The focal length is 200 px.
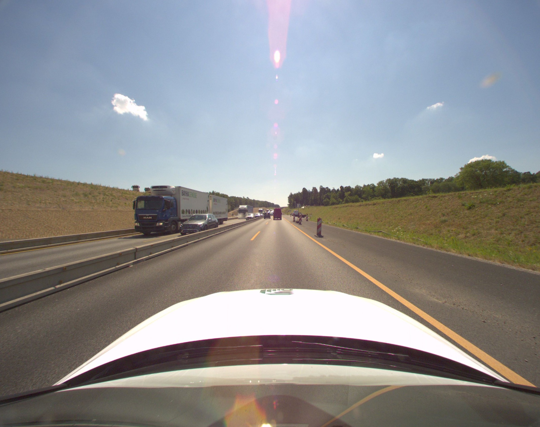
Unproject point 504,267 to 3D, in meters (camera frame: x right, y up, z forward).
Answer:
(6.40, -1.50, 5.59)

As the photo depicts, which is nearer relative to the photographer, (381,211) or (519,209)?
(519,209)

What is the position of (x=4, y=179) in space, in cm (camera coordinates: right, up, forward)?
(-5278, 631, 3966)

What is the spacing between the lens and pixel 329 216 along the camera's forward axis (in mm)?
40766

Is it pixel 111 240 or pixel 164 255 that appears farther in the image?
pixel 111 240

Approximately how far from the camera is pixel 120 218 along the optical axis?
4751 centimetres

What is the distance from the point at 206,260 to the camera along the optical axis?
6.69 metres

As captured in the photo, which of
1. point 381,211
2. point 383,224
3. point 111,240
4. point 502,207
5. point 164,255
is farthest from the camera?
point 381,211

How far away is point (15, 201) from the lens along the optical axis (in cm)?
3245

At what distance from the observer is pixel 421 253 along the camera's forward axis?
7.51 m

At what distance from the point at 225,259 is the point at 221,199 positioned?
2419cm

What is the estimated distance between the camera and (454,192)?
16.0 metres

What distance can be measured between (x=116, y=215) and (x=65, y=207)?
9619 mm

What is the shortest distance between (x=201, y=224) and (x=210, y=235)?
7.17ft

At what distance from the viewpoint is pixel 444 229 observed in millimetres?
12691

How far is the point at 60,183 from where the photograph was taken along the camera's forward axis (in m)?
51.7

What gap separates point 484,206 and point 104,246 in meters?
21.4

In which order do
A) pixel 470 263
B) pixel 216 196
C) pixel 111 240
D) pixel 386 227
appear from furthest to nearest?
1. pixel 216 196
2. pixel 386 227
3. pixel 111 240
4. pixel 470 263

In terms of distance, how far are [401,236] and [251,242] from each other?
31.8 ft

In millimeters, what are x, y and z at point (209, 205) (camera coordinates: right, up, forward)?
(-7878, 791, 24797)

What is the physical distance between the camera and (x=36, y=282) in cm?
383

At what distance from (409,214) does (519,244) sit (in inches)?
378

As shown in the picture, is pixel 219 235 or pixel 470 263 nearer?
pixel 470 263
